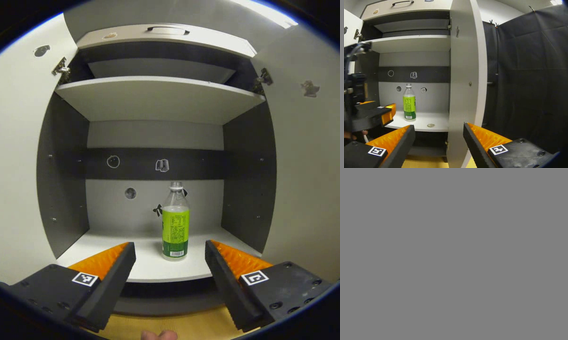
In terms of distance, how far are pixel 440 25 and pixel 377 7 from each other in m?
0.404

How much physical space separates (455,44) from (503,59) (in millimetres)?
888

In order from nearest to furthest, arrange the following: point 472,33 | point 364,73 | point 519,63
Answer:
point 472,33, point 364,73, point 519,63

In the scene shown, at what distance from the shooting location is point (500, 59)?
106.6cm

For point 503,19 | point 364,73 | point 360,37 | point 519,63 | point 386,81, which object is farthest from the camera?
point 503,19

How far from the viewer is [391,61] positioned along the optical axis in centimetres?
62.2

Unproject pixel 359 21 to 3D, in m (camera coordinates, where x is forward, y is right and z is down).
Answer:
(0.266, -0.465, -0.360)

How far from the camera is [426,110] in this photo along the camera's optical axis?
0.709 metres

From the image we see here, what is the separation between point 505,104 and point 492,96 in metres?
0.175

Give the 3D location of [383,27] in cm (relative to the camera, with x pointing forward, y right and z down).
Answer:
(45.6, -44.3, -40.9)

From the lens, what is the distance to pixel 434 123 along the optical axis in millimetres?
516

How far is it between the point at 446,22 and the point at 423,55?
29.3 cm

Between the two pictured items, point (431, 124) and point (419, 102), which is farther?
point (419, 102)

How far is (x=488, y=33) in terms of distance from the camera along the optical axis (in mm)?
1049

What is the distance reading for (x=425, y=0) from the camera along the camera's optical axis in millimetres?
350

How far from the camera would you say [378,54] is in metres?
0.575

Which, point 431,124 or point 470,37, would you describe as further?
point 431,124

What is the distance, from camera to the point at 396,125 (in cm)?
41.3

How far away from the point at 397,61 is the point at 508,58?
3.338ft

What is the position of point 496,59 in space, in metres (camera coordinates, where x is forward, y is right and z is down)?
(1.082, 0.458, -0.301)

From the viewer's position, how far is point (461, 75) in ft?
0.880

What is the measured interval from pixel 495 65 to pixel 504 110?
55.1cm

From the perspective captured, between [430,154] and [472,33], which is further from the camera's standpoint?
[430,154]
